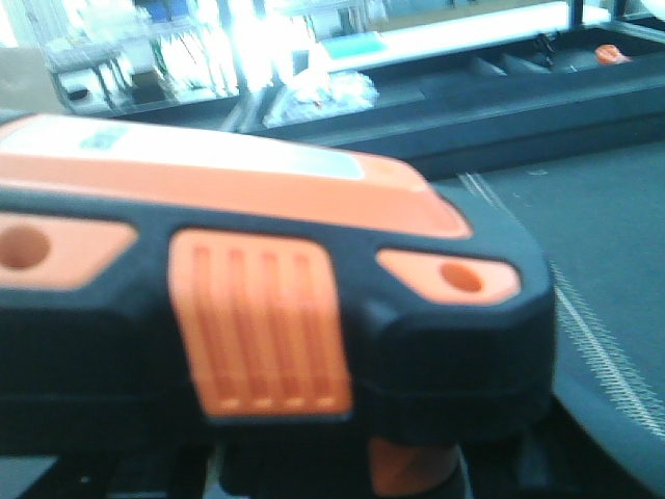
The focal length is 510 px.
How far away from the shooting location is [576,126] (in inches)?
28.06

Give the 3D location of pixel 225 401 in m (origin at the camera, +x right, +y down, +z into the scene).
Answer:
(-0.013, 0.021, 0.065)

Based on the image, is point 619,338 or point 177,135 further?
point 619,338

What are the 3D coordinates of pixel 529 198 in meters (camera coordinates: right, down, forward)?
(0.246, -0.043, 0.650)

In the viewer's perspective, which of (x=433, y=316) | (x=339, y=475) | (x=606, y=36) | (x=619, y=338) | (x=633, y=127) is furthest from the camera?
(x=606, y=36)

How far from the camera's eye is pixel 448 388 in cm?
6.5

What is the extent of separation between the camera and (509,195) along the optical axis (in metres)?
0.664

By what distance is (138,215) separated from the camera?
6.7 cm

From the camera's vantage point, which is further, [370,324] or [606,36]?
[606,36]

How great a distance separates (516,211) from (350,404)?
24.28 inches

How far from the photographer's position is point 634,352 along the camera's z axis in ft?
1.313

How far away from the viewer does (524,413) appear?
2.76 inches

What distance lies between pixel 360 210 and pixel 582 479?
0.173 feet

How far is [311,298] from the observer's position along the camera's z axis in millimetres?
63

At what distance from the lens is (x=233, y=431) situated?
67 millimetres

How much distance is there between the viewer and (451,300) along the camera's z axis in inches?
2.51

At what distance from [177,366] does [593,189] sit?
2.209 ft

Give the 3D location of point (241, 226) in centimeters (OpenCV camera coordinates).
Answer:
(-1.2, -0.1, 6.9)

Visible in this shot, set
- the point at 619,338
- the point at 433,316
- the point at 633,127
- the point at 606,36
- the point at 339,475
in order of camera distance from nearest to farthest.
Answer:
the point at 433,316 → the point at 339,475 → the point at 619,338 → the point at 633,127 → the point at 606,36

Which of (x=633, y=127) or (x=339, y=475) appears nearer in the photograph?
(x=339, y=475)

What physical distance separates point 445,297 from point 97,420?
4.5cm

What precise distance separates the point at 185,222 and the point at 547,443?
6.6cm
